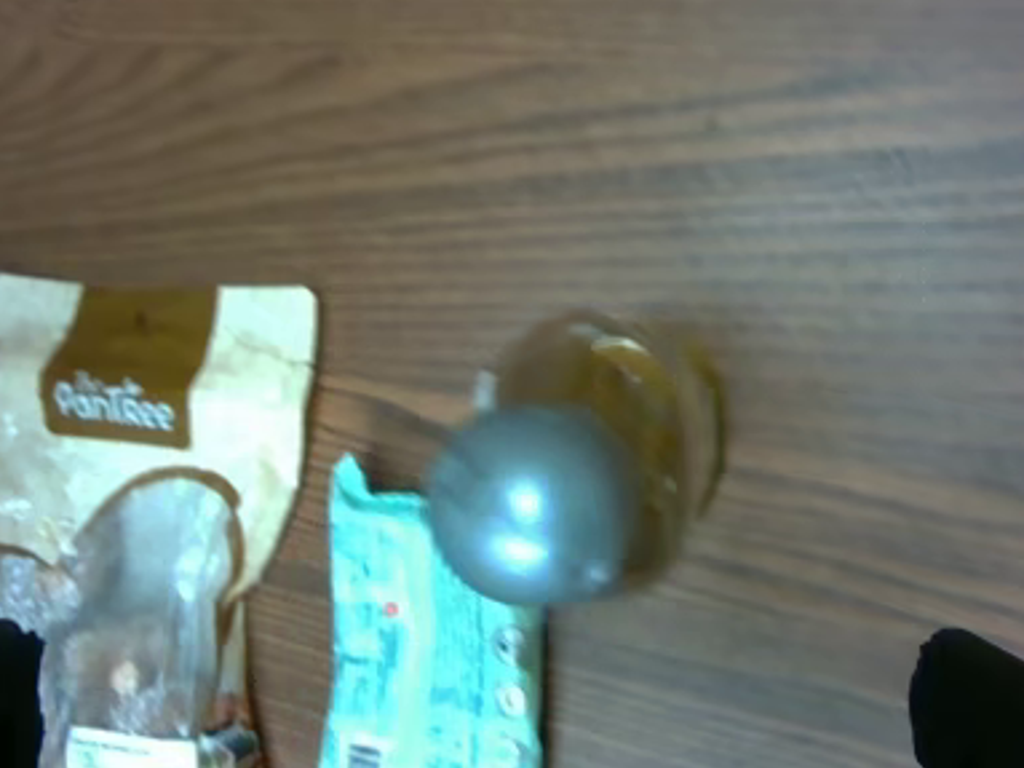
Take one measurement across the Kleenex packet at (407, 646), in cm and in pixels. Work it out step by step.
Actual span ≈ 7.0 cm
Endpoints: (334, 643), (542, 653)
Span in pixels = sqrt((542 - 334)^2 + (653 - 643)^2) = 208 px
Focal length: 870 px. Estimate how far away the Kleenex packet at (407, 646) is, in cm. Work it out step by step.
Depth = focal length * actual span / span in pixels = 870 * 7.0 / 208 = 29.3 cm
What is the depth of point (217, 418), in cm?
31.9
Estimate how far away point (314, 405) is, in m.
0.324
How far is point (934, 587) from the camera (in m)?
0.258
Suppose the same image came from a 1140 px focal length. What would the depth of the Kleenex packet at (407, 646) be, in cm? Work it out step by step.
Depth = focal length * actual span / span in pixels = 1140 * 7.0 / 208 = 38.4 cm
